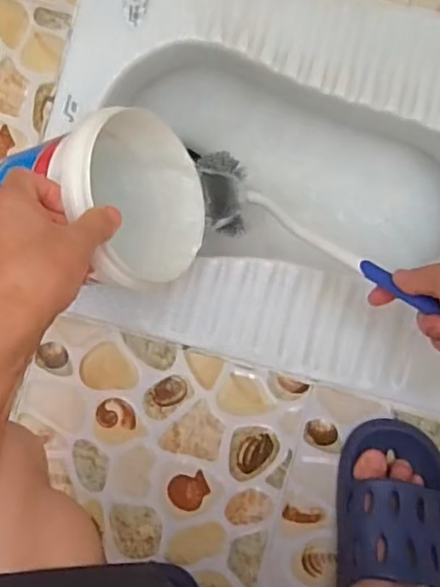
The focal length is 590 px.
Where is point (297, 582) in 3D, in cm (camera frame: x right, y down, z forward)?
(8.0, 29.8, 63.5)

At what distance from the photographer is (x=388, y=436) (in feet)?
2.043

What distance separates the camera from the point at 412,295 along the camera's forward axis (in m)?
0.499

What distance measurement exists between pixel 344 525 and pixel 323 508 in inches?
1.44

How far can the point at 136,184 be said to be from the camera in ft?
1.799

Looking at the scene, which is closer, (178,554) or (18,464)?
(18,464)

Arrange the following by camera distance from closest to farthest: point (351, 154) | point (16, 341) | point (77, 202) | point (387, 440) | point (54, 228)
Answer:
point (16, 341) < point (54, 228) < point (77, 202) < point (387, 440) < point (351, 154)

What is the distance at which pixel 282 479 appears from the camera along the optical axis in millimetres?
638

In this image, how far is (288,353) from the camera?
641 millimetres

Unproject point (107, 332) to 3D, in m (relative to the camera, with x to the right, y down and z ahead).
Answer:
(-0.122, 0.041, 0.648)

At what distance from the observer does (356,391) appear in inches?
24.99

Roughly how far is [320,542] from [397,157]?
1.470 feet

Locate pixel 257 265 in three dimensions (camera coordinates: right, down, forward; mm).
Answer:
(41, -31, 640)

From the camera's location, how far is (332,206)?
2.456 ft

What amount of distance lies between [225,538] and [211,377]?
16.8cm

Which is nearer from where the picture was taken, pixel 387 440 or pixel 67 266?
pixel 67 266

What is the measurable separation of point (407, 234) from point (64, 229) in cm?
47.9

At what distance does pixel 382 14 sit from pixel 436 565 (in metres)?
0.565

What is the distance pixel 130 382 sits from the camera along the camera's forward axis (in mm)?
644

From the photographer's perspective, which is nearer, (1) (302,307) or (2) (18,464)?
(2) (18,464)

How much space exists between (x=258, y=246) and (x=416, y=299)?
0.997 ft

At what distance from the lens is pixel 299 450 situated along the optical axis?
0.637m

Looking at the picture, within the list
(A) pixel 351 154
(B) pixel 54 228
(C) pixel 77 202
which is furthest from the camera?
(A) pixel 351 154
